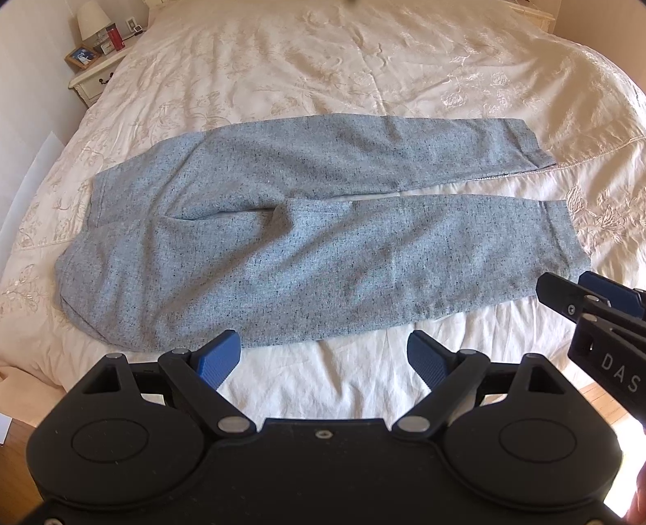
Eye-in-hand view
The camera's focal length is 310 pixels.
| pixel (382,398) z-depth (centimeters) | 31.2 |
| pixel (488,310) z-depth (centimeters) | 34.5 |
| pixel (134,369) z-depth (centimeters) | 8.3 |
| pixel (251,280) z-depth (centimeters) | 36.1 |
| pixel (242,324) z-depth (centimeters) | 34.9 |
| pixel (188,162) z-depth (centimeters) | 46.4 |
